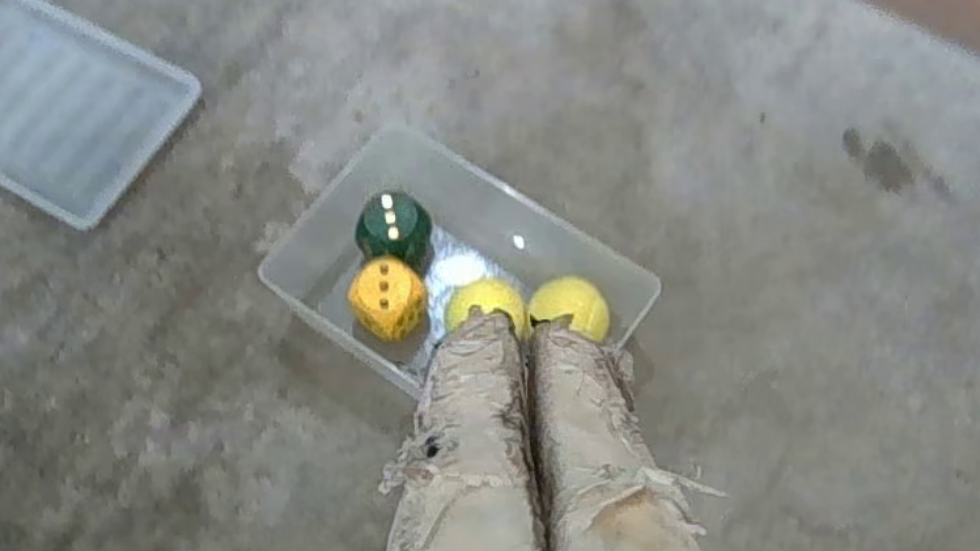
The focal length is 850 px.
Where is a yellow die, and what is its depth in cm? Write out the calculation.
Position in the image: (385, 292)
Edges: (359, 270), (415, 326)
Apparent size = √((415 - 359)² + (326 - 270)²) = 79 px
Real size ≈ 6.2 cm
Depth = focal length · real size / apparent size = 850 · 6.2 / 79 = 66.7 cm
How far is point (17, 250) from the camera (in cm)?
75.7
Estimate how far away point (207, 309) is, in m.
0.730
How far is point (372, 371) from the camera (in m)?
0.708
